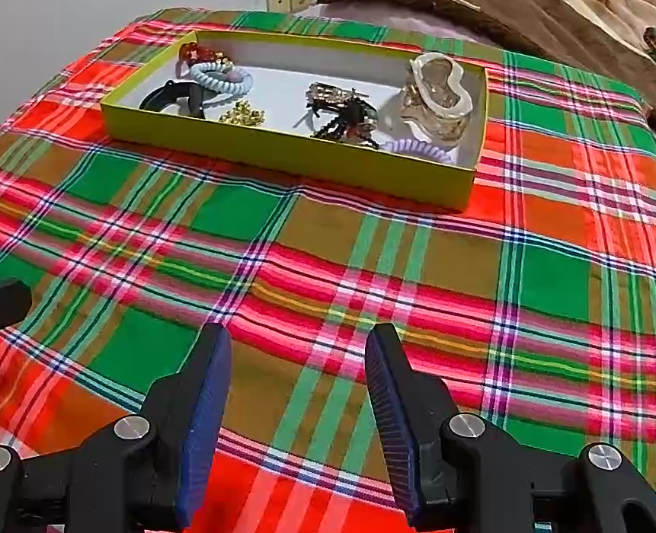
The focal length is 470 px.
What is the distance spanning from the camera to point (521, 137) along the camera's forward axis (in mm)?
336

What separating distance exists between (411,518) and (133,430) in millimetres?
53

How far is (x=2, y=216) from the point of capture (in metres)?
0.278

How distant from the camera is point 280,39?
38.6 centimetres

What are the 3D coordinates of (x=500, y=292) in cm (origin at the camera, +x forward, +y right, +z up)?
(24.2, 9.3, -1.5)

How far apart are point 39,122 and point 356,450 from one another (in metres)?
0.377

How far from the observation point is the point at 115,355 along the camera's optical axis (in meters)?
0.214

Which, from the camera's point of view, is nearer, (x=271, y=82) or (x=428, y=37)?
(x=271, y=82)

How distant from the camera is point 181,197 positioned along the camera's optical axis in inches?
11.41

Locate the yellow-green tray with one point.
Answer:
(298, 159)

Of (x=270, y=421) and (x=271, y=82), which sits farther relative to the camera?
(x=271, y=82)

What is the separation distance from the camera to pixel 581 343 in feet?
0.723

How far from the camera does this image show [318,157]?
284 mm

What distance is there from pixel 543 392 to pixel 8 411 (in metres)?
0.260

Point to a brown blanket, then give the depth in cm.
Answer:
[564, 13], 56.8 cm

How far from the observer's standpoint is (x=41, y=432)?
18.2 centimetres

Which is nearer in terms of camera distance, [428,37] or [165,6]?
[428,37]

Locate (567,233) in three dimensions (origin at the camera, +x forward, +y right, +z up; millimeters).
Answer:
(266, 150, 18)

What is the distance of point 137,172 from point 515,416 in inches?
10.99
